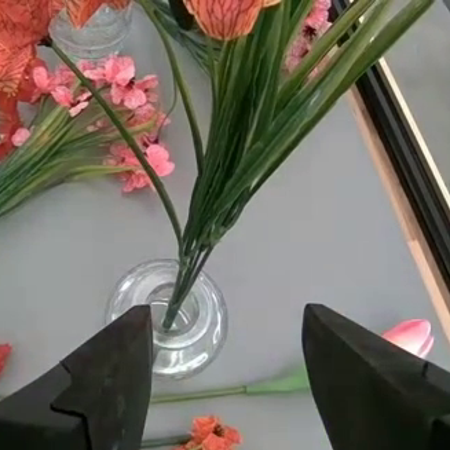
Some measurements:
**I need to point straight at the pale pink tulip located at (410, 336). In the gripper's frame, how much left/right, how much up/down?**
It's 6.2 inches right and 4.8 inches down.

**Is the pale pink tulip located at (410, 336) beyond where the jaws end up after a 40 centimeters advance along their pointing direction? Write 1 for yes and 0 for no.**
0

